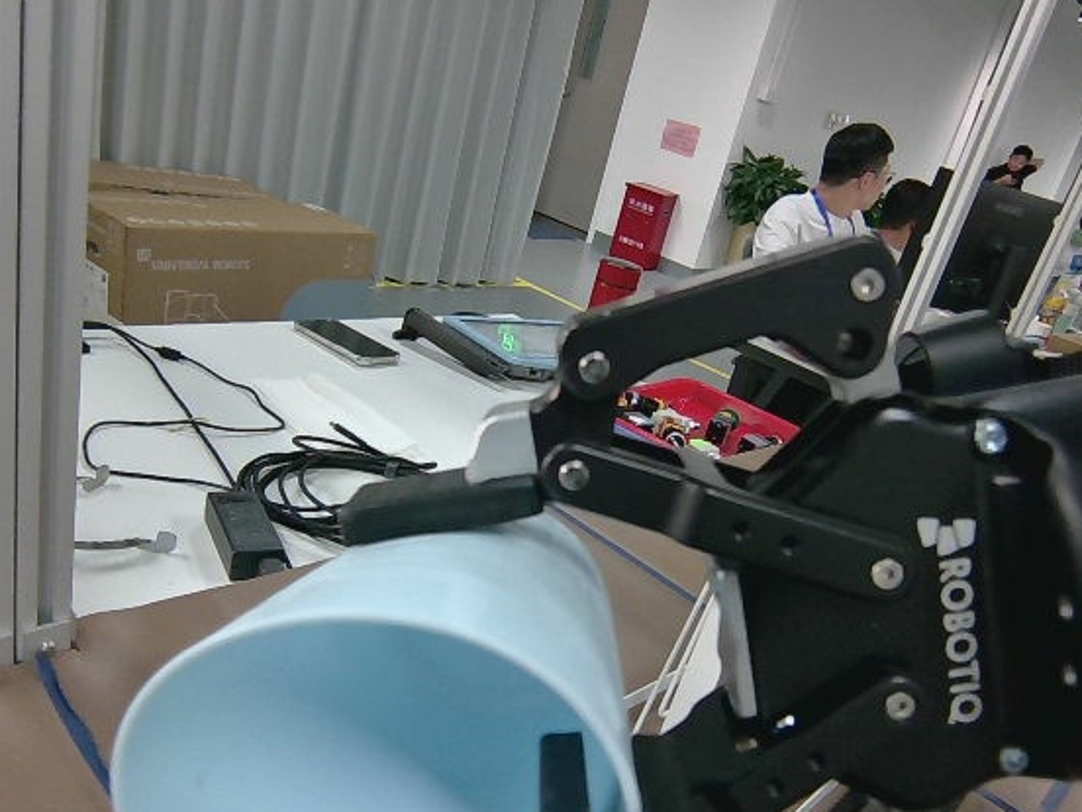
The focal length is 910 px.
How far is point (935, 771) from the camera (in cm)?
17.2
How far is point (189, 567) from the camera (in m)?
0.777
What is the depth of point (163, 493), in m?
0.873
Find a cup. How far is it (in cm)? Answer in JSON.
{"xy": [351, 728], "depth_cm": 18.3}
